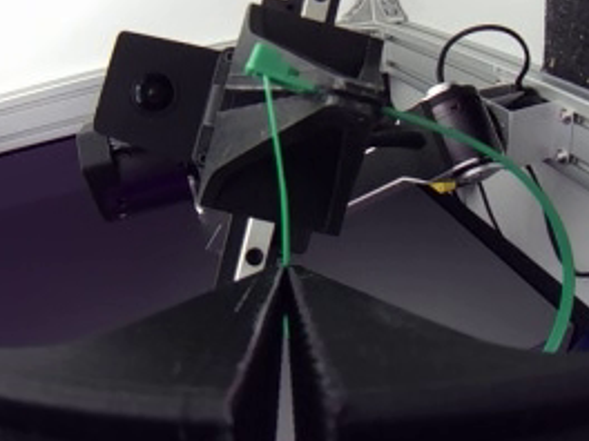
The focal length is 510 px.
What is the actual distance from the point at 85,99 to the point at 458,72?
1.617 ft

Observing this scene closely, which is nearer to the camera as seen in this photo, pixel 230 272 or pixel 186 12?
pixel 230 272

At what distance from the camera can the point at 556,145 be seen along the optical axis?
41.7cm

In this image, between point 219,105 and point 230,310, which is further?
point 219,105

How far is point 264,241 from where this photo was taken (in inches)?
7.12

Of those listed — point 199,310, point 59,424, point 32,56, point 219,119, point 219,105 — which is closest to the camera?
point 59,424

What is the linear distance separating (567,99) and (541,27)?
9.6cm

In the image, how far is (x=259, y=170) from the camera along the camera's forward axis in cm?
16.0

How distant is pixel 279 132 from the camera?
0.117 meters

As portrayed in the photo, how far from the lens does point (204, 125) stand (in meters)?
0.187

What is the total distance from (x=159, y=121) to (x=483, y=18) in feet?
1.540

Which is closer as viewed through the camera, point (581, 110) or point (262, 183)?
point (262, 183)

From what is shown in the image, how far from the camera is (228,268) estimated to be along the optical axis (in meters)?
0.187

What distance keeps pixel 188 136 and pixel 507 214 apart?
20.16 inches

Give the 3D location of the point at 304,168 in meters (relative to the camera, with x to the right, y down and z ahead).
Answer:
(0.003, -0.016, 0.159)

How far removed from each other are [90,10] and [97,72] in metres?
0.091

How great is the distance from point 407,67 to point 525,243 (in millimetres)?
290

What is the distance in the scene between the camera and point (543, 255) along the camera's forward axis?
54.6 cm

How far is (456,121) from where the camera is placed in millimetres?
390

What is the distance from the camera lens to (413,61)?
2.120 ft

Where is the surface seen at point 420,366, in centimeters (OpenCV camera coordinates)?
(1.3, 1.6, 5.1)

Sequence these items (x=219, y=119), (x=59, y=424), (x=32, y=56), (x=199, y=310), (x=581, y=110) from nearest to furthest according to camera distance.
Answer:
(x=59, y=424) < (x=199, y=310) < (x=219, y=119) < (x=581, y=110) < (x=32, y=56)

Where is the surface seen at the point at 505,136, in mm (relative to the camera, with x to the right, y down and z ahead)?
(185, -69, 414)
